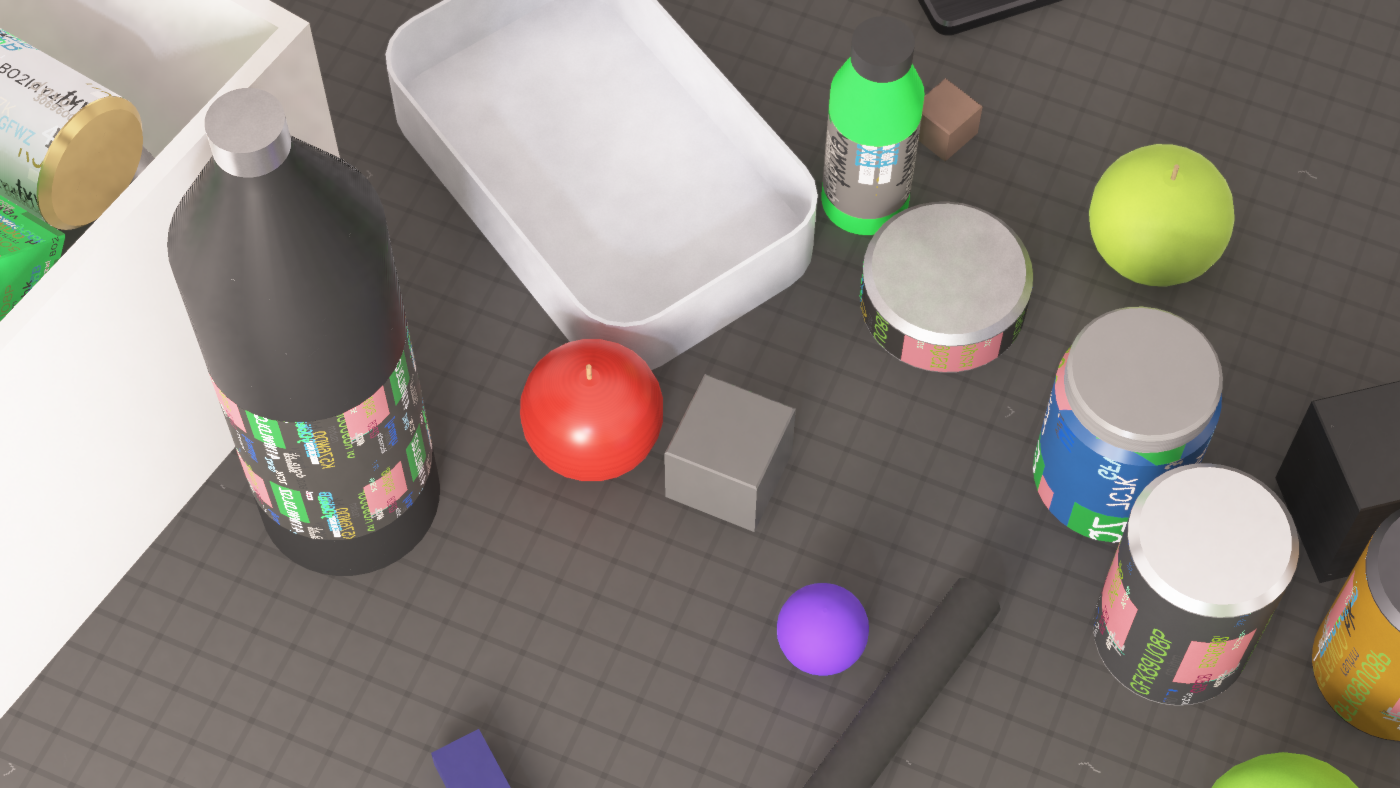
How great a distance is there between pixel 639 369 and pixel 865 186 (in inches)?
6.27

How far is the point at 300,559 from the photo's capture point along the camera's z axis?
3.691 ft

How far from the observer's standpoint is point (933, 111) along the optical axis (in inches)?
48.52

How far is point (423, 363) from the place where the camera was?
1.188 m

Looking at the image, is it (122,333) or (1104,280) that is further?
(1104,280)

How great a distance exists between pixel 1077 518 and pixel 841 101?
0.759ft

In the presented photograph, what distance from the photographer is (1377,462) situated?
1072mm

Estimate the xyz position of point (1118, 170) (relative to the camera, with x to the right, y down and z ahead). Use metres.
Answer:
(0.209, -0.112, 1.178)

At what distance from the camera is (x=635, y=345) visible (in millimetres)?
1160

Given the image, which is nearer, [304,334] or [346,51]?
[304,334]

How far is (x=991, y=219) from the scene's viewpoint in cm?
118.9

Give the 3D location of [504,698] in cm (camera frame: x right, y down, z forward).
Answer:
(-9.1, 14.2, 110.0)

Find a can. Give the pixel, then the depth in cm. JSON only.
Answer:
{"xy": [1194, 583], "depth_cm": 100.9}

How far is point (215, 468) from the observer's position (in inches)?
45.57

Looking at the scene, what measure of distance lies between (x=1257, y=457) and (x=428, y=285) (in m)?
0.426

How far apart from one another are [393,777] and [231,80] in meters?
0.325

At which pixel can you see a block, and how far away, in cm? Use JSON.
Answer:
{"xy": [948, 119], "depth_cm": 123.0}

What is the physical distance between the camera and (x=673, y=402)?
3.862 feet

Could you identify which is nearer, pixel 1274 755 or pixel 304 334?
pixel 304 334
